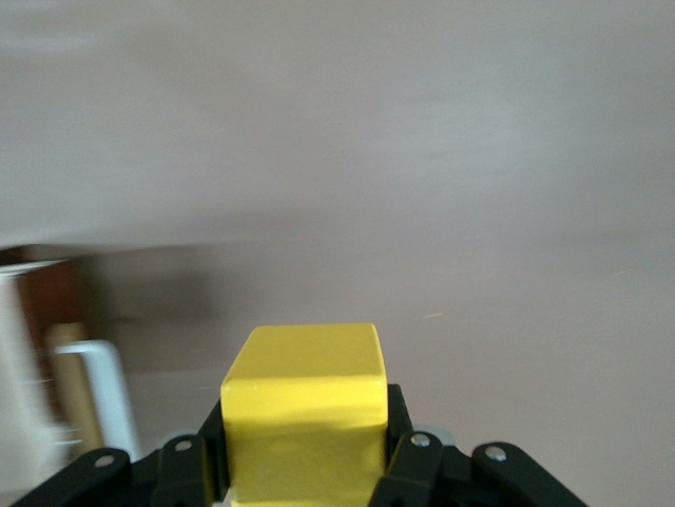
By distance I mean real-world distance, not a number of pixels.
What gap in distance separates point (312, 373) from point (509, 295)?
1.490 ft

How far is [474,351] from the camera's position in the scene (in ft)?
1.776

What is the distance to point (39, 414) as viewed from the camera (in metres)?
0.378

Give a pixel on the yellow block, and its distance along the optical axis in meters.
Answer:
[303, 409], 0.129 meters

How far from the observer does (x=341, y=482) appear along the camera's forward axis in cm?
13.1

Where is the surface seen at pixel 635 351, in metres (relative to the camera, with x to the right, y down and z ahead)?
(0.393, 0.128, 0.538)

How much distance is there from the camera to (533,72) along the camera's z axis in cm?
47.7

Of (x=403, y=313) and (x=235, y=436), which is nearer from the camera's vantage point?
(x=235, y=436)

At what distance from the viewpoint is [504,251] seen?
51.6 cm

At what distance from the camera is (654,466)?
1.863 ft

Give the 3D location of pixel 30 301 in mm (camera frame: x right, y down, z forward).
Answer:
(-278, 42, 362)

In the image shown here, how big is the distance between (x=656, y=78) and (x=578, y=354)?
1.147 ft

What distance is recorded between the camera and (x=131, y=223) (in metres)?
0.517

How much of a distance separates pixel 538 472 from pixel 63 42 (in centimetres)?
61.4

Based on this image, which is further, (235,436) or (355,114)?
(355,114)

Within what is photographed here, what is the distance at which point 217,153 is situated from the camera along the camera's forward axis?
500 millimetres

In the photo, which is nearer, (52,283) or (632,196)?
(52,283)

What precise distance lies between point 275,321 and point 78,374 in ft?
0.737

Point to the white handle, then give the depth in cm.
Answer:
(105,395), 40.5 cm
